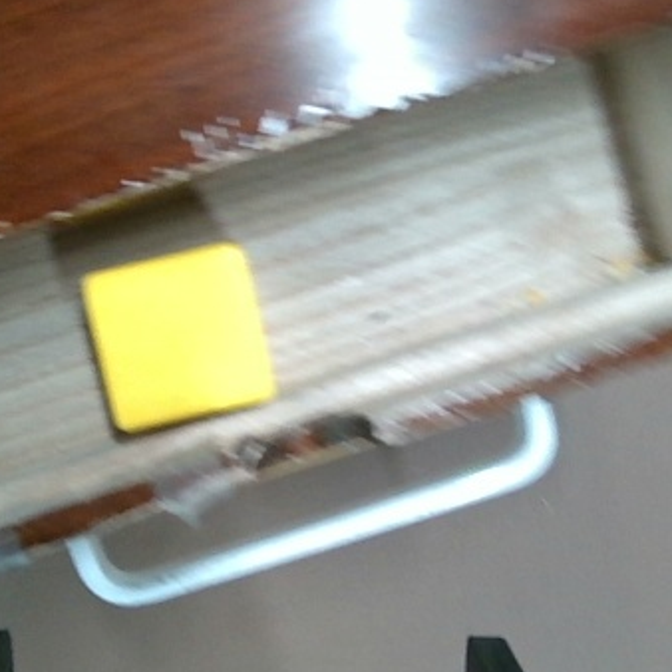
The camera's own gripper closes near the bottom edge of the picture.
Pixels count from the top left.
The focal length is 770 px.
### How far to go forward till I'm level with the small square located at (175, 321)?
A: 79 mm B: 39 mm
A

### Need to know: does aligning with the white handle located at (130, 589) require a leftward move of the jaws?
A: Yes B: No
A

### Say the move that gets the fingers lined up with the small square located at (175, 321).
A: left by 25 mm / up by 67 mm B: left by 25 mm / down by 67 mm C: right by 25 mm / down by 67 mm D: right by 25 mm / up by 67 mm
A

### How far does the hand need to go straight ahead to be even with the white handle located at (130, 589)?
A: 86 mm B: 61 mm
A

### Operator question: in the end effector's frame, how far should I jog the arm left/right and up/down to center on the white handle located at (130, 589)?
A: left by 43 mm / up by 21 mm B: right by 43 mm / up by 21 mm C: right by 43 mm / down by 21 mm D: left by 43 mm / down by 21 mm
D

